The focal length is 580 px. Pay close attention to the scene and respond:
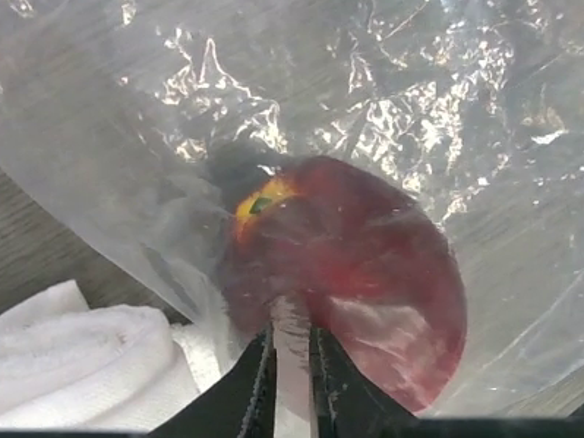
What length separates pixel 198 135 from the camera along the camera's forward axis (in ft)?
0.668

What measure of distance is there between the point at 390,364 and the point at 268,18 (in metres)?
0.127

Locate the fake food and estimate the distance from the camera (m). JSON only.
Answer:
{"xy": [352, 279], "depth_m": 0.154}

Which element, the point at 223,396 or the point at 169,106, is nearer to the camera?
the point at 223,396

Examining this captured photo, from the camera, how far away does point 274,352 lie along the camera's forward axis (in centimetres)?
12.8

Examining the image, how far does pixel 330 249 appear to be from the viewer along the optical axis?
0.514 feet

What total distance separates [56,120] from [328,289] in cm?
10.3

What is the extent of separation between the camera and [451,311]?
0.163 metres

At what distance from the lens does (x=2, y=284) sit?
186 millimetres

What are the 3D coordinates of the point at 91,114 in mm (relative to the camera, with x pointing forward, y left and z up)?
(190, 64, 33)

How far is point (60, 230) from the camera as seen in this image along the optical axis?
18.9cm

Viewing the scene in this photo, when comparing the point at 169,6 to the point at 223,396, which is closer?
the point at 223,396

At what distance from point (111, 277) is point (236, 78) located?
0.082m

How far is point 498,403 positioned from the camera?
280mm

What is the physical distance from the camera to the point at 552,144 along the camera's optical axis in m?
0.263

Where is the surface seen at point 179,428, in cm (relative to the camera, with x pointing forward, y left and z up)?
(8.2, 1.6, -3.0)

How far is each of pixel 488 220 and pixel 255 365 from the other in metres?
0.174

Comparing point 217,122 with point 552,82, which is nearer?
point 217,122
